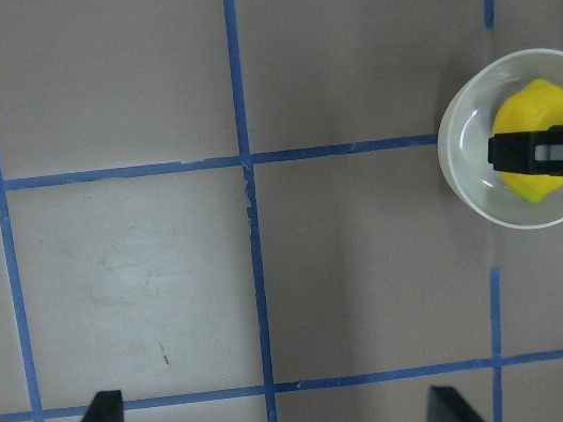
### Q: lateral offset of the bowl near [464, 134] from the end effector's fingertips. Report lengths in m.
right: 0.206 m

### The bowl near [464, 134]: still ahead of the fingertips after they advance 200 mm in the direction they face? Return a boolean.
true

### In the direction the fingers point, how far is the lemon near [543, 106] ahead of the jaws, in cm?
26.4 cm

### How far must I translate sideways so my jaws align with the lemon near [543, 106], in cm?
right: 24.0 cm

